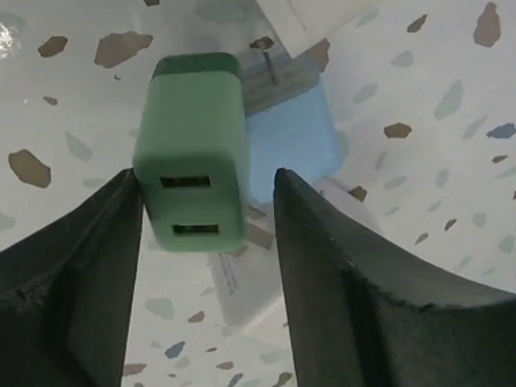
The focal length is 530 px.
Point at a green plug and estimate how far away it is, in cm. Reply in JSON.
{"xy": [191, 157], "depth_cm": 12.9}
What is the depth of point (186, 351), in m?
0.296
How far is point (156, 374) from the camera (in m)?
0.303
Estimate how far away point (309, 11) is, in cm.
15.4
